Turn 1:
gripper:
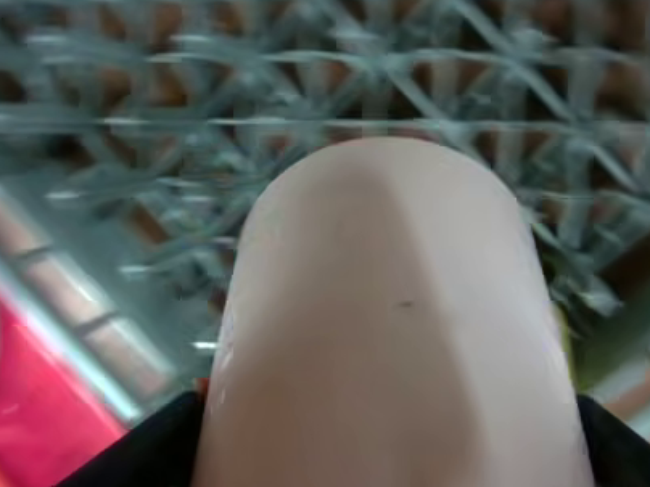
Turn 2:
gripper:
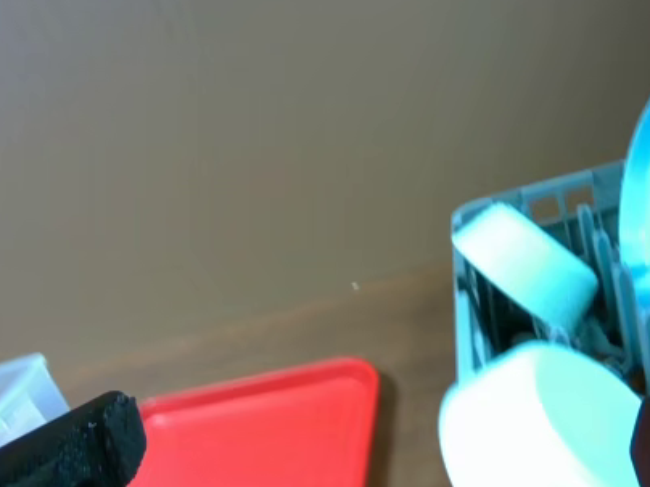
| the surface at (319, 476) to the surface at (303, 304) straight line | 0.29 metres |
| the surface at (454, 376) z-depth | 0.44 metres |
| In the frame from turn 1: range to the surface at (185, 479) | 0.09 metres |
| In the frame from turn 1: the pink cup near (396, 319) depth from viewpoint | 0.08 metres |
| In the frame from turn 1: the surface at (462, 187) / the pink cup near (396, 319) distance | 0.03 metres |
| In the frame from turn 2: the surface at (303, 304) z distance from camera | 0.67 metres |
